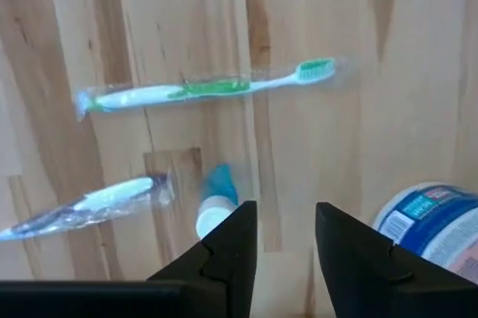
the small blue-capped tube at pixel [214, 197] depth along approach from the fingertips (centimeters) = 7.4
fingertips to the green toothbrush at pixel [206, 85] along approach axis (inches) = 6.1
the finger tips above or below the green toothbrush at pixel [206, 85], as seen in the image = below
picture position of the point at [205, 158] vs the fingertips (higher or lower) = higher
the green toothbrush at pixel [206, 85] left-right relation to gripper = left
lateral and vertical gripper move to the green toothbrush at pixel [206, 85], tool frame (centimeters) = 5.0 left / 3.1 up
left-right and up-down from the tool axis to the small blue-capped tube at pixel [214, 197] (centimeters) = 3.6 left / 2.7 down
